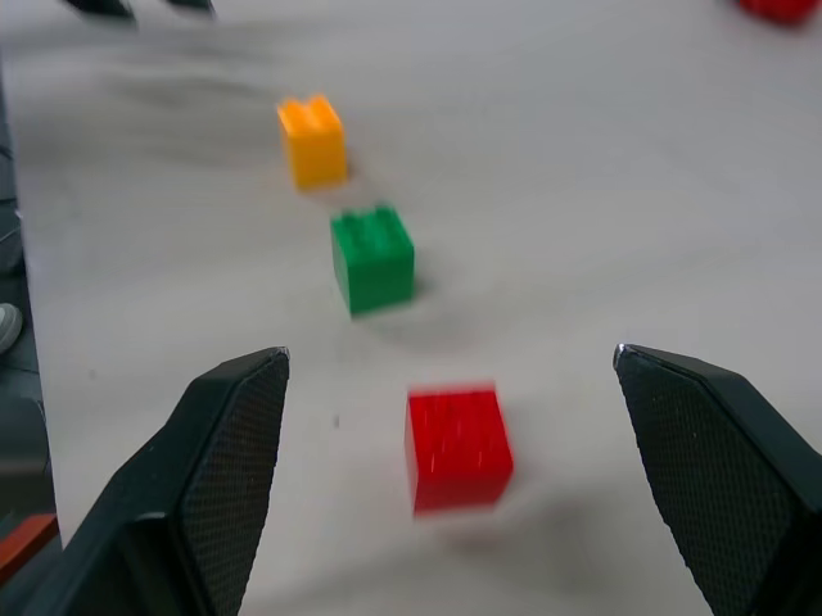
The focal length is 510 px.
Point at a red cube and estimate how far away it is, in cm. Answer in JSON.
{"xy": [456, 445], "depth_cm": 16.1}
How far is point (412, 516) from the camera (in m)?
0.172
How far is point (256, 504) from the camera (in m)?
0.078
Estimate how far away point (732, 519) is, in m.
0.067
